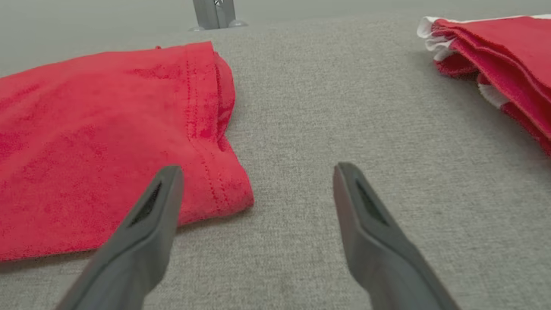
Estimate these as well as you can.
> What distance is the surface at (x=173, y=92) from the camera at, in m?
0.205 meters
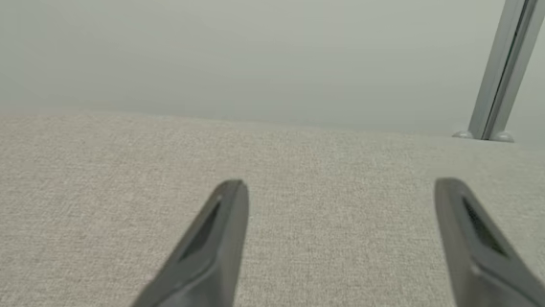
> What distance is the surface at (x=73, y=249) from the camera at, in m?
0.285 meters
